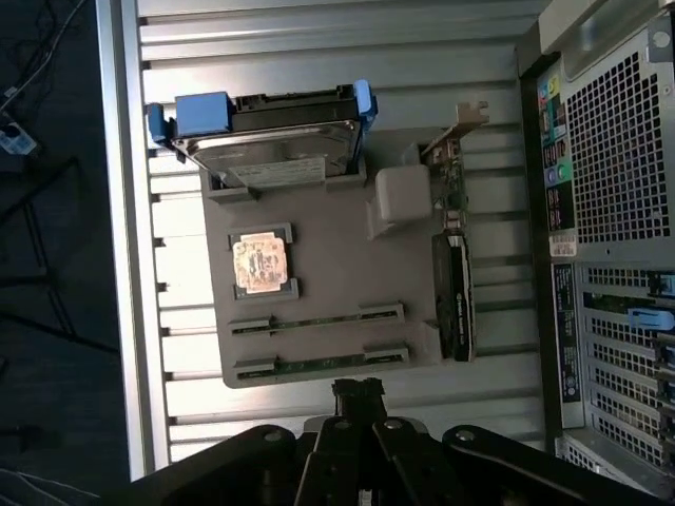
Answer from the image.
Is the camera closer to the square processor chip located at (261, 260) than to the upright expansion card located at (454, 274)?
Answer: no
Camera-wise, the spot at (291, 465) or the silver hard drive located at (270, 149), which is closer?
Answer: I'd say the spot at (291, 465).
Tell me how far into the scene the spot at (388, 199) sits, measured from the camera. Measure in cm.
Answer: About 23 cm from the camera.
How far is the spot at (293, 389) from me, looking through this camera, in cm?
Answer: The camera is 36 cm from the spot at (293, 389).
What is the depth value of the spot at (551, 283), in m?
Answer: I'd estimate 0.35 m.
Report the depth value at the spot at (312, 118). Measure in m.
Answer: The spot at (312, 118) sits about 0.22 m away.
